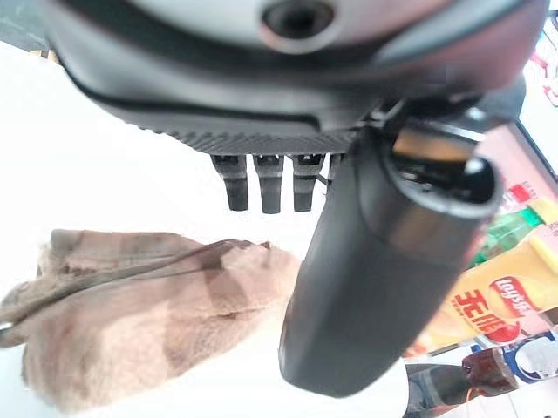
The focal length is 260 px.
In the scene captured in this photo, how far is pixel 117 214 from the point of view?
206 millimetres

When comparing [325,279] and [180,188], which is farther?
[180,188]

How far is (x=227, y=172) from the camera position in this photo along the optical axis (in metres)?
0.12

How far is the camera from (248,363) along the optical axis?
17.4cm

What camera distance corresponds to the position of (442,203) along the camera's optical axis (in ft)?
0.17

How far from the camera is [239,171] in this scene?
12.5cm

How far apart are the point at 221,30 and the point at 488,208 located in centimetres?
5.9

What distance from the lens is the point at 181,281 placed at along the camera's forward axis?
0.14 metres

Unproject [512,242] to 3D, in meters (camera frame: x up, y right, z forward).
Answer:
(-0.022, 0.255, 0.304)

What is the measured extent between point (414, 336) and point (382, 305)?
0.062 feet

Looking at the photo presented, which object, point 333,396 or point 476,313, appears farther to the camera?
point 476,313

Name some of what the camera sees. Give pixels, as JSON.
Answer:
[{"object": "cloth", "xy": [139, 313]}]

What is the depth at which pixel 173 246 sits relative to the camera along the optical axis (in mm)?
153

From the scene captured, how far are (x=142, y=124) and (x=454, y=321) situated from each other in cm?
34.5

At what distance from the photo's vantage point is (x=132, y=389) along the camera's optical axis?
0.11 meters

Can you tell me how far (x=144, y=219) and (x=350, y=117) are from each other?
210 millimetres

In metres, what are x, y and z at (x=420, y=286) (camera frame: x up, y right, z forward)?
(-0.015, 0.031, 0.063)

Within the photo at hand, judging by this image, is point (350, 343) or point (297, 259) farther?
point (297, 259)
